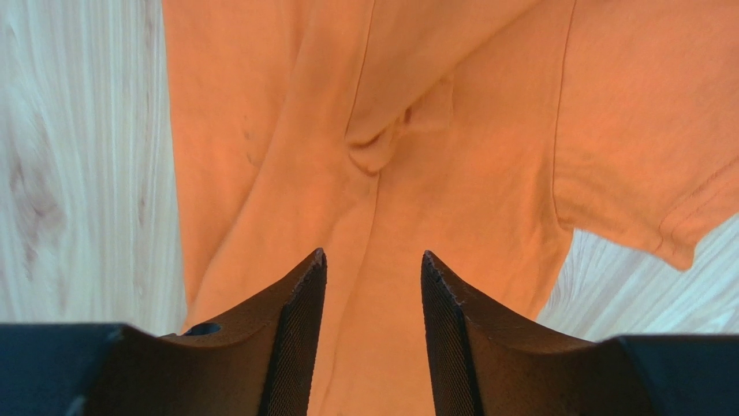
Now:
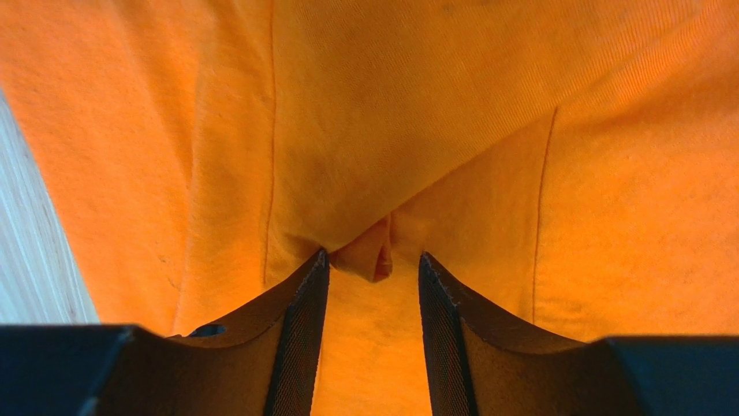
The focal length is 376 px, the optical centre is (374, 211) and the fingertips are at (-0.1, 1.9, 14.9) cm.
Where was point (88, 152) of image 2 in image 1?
[208, 32]
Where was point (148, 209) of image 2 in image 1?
[247, 85]
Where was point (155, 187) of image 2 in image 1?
[258, 64]
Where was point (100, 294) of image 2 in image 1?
[184, 167]
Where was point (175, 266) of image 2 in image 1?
[256, 141]
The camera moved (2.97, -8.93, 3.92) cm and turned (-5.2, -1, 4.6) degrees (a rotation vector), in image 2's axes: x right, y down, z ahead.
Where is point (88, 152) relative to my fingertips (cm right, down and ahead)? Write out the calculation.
Same point in image 1: (208, 32)
Lens distortion: small
Without the rotation = (208, 32) rotated by (5.2, 1, -4.6) degrees = (192, 4)
Shift in y = 4 - 152 = -148 px
Pixels from centre = 4 - 211 = -207 px
Depth = (focal length * move down - pixels from centre * move ahead) / shift = (376 * (-8.93) - (-207) * 3.92) / (-148) = (-3357.68 - (-811.44)) / (-148) = -2546.24 / (-148) = 17.2 cm
Right of the camera: about -13.3 cm
Down from the camera: about -2.7 cm
Offset = (right, down, depth) - fingertips = (-13.3, -2.7, 17.2) - (-0.1, 1.9, 14.9) = (-13.2, -4.6, 2.3) cm
Between the fingers? no
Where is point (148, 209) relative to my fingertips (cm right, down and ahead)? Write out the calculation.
Same point in image 1: (247, 85)
Lens distortion: small
Without the rotation = (247, 85) rotated by (5.2, 1, -4.6) degrees = (239, 58)
Shift in y = 58 - 209 = -151 px
Pixels from centre = 58 - 211 = -153 px
Depth = (focal length * move down - pixels from centre * move ahead) / shift = (376 * (-8.93) - (-153) * 3.92) / (-151) = (-3357.68 - (-599.76)) / (-151) = -2757.92 / (-151) = 18.3 cm
Right of the camera = (x - centre x) * depth / focal length = (148 - 374) * 18.3 / 376 = -11.0 cm
Down from the camera = (y - centre y) * depth / focal length = (209 - 211) * 18.3 / 376 = -0.1 cm
Offset = (right, down, depth) - fingertips = (-11.0, -0.1, 18.3) - (-0.1, 1.9, 14.9) = (-10.9, -2.0, 3.4) cm
Between the fingers? no
